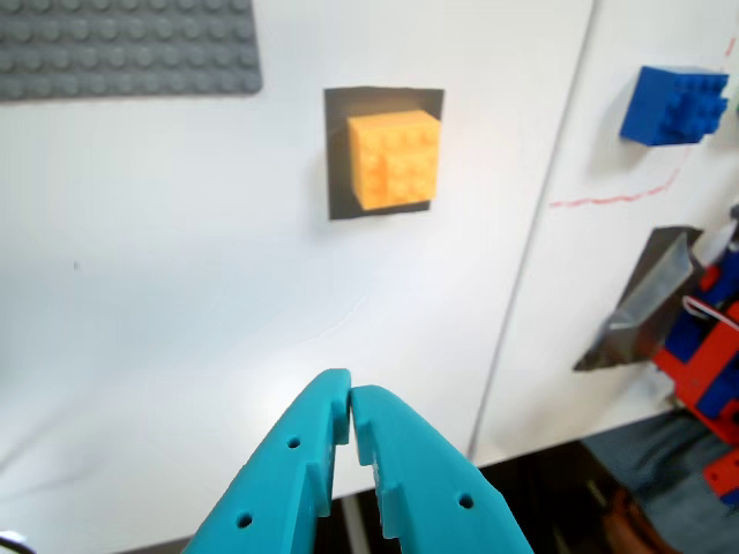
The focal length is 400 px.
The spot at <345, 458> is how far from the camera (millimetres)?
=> 318
